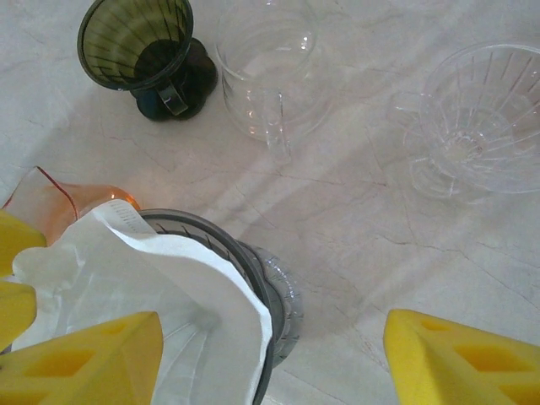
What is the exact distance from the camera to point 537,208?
275 mm

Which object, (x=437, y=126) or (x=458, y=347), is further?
(x=437, y=126)

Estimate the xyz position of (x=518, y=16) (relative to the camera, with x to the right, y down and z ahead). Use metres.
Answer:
(0.234, -0.174, 0.306)

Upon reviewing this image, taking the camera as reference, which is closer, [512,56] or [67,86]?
[512,56]

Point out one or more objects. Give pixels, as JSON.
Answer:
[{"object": "filter", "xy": [181, 278]}]

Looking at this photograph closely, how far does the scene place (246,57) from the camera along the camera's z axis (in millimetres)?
347

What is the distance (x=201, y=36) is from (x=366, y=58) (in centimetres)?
17.9

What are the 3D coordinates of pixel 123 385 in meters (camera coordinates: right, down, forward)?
(-0.031, 0.039, 0.071)

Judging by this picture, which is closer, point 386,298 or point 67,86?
point 386,298

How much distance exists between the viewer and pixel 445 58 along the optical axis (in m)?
0.31

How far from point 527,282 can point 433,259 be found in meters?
0.07

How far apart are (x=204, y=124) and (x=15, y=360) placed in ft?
0.98

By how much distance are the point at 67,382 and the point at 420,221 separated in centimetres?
28.7

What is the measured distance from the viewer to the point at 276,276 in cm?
30.1

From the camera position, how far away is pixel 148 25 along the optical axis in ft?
1.03

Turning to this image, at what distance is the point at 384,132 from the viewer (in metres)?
0.31

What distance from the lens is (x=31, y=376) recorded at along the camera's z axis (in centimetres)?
6.3

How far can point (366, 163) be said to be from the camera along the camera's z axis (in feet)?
1.00
